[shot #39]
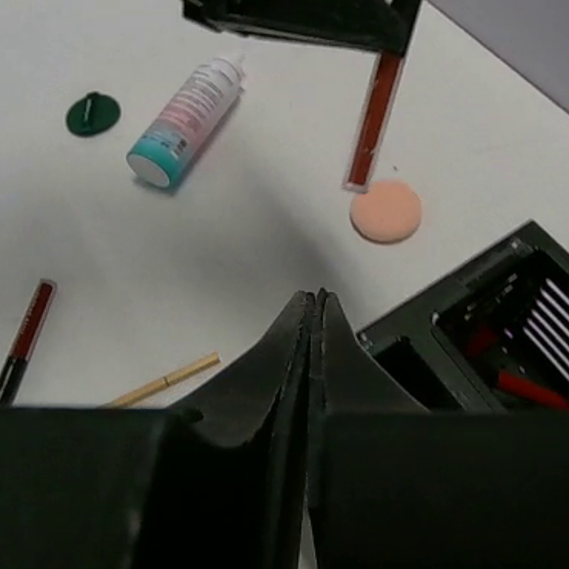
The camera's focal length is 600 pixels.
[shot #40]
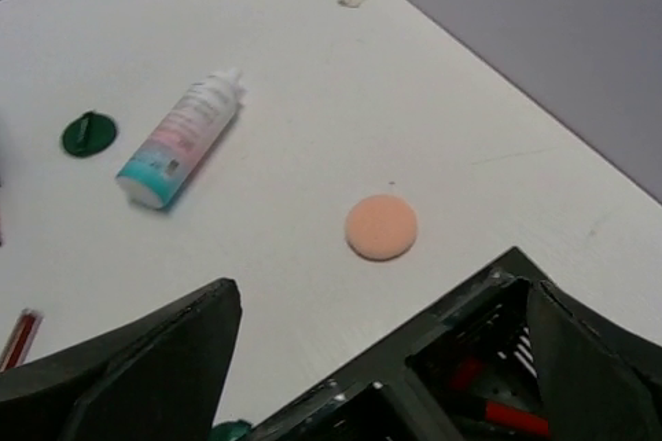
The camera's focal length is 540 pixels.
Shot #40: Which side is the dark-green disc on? left
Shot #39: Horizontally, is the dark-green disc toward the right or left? left
